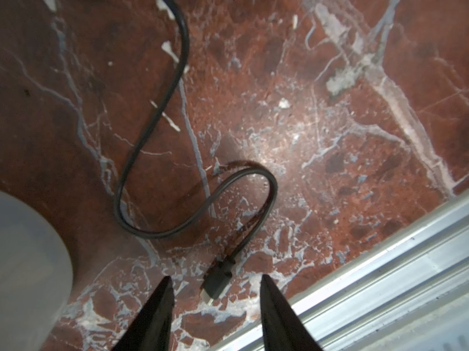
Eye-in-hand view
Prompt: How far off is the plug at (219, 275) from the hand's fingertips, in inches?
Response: 0.4 in.

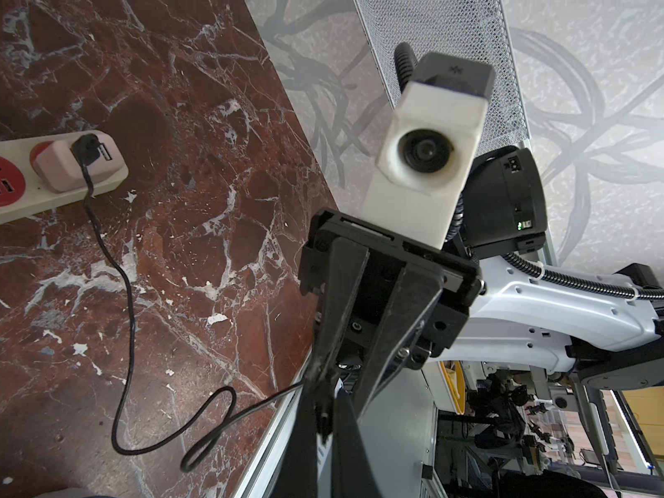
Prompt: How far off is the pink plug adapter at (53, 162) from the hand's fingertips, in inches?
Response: 9.3 in.

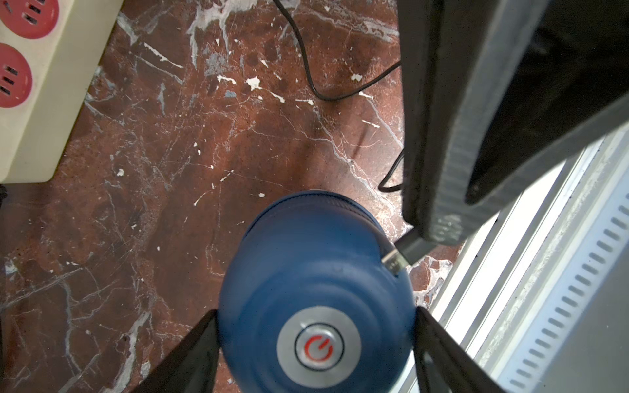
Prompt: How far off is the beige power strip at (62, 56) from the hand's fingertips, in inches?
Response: 8.7 in.

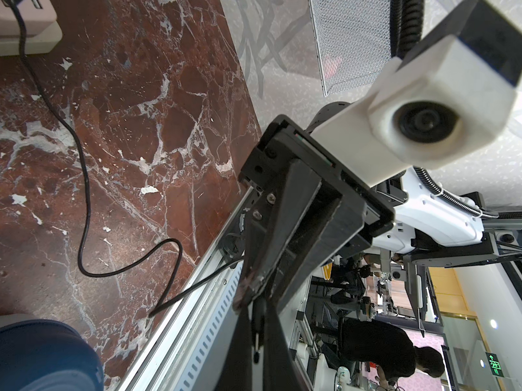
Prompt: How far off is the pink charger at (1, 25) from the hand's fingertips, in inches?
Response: 9.7 in.

